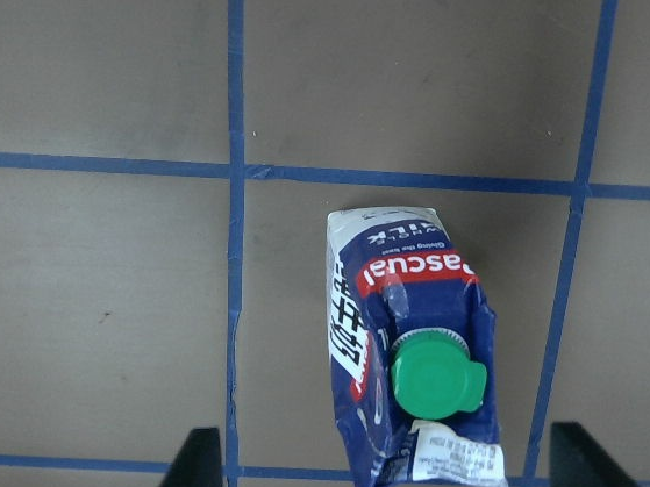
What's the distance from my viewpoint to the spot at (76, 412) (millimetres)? 420 millimetres or so.
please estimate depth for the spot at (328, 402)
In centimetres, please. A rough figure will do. I'd estimate 41 centimetres.
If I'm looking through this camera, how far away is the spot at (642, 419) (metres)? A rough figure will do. Roughly 0.41 metres.
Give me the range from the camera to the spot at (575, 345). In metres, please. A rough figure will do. The depth is 0.40 metres.
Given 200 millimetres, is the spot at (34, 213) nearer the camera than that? no
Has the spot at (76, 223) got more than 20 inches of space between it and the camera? no
